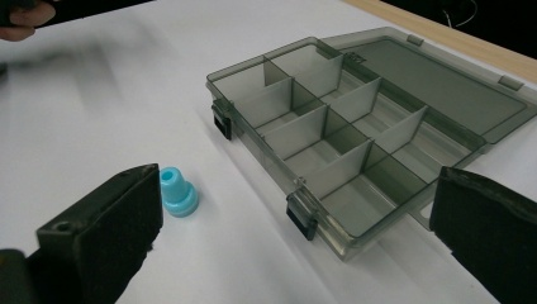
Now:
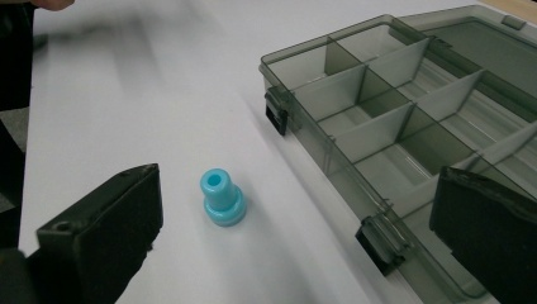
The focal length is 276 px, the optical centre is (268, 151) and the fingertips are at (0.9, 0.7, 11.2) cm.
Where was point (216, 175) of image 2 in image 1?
[168, 172]
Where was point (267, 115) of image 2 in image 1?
[216, 124]
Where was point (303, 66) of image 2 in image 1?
[245, 82]
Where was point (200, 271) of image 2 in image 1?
[160, 255]
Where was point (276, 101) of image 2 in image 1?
[220, 111]
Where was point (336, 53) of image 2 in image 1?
[271, 70]
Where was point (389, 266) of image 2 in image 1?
[309, 230]
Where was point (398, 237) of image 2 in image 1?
[310, 205]
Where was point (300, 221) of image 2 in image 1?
[244, 207]
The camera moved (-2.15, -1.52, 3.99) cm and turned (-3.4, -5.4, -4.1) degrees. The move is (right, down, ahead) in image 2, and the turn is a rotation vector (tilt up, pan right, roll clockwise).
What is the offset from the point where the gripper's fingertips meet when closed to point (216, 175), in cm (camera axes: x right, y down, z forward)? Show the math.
Match in image 1: (168, 172)
Lens distortion: small
With the camera's turn undone = (168, 172) rotated by (3.4, 5.4, 4.1) degrees = (196, 149)
Shift in y = 149 − 175 = -26 px
Pixels from centre = 149 − 151 = -2 px
Depth = (focal length × move down − pixels from centre × move ahead) / shift = (276 × (-1.52) − (-2) × 3.99) / (-26) = (-419.52 − (-7.98)) / (-26) = -411.54 / (-26) = 15.8 cm
Right of the camera = (x − centre x) × depth / focal length = (216 − 268) × 15.8 / 276 = -3.0 cm
Down from the camera = (y − centre y) × depth / focal length = (175 − 151) × 15.8 / 276 = 1.4 cm
Offset = (right, down, depth) − fingertips = (-3.0, 1.4, 15.8) − (0.9, 0.7, 11.2) = (-3.9, 0.7, 4.6) cm
Between the fingers? no
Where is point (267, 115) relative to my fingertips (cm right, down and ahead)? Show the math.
Match in image 1: (216, 124)
Lens distortion: small
With the camera's turn undone = (216, 124) rotated by (3.4, 5.4, 4.1) degrees = (245, 105)
Shift in x = 245 − 267 = -22 px
Pixels from centre = 245 − 268 = -23 px
Depth = (focal length × move right − pixels from centre × move ahead) / shift = (276 × (-2.15) − (-23) × 3.99) / (-22) = (-593.4 − (-91.77)) / (-22) = -501.63 / (-22) = 22.8 cm
Right of the camera = (x − centre x) × depth / focal length = (267 − 268) × 22.8 / 276 = -0.1 cm
Down from the camera = (y − centre y) × depth / focal length = (115 − 151) × 22.8 / 276 = -3.0 cm
Offset = (right, down, depth) − fingertips = (-0.1, -3.0, 22.8) − (0.9, 0.7, 11.2) = (-1.0, -3.7, 11.6) cm
Between the fingers? no
